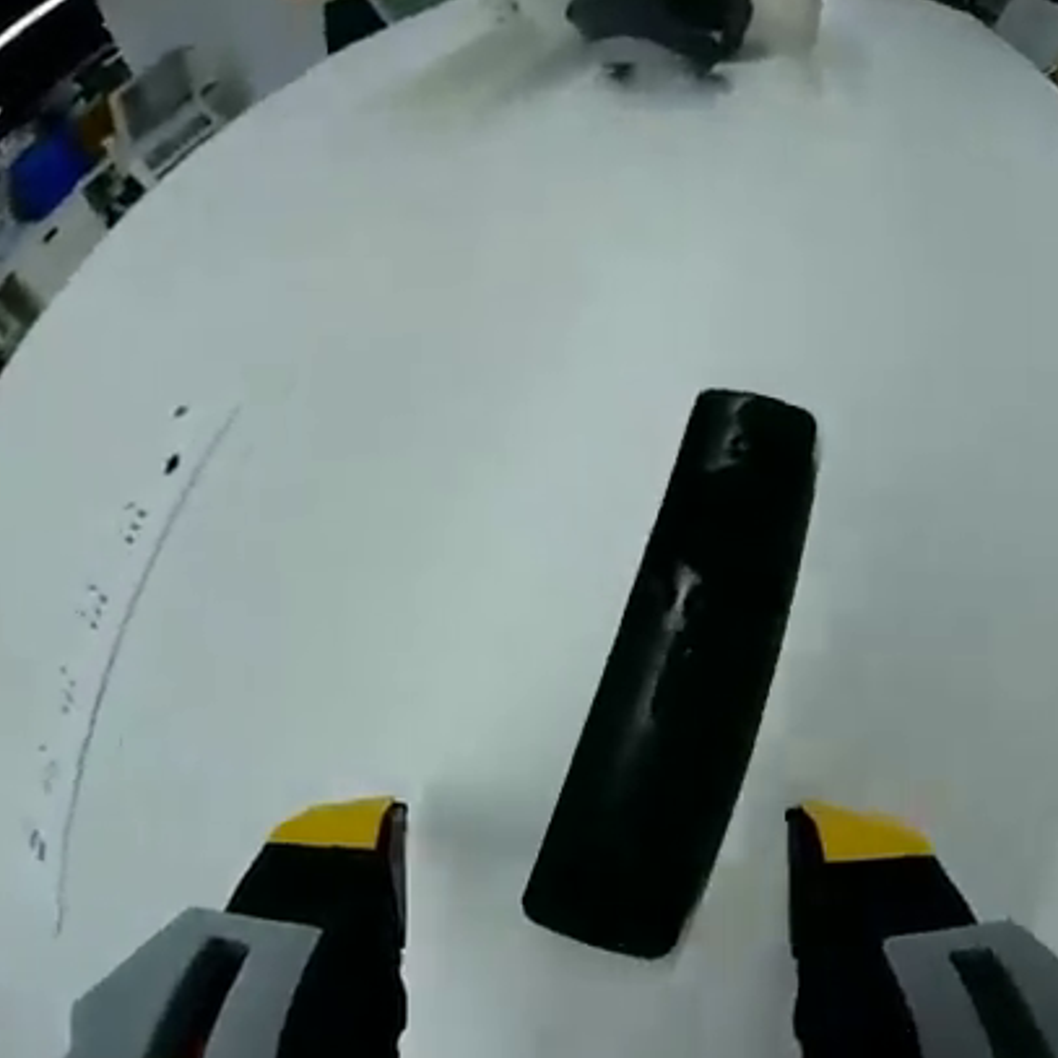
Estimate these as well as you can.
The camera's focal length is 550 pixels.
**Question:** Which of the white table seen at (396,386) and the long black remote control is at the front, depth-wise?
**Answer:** The long black remote control.

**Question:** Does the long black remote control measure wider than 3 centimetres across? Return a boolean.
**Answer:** True

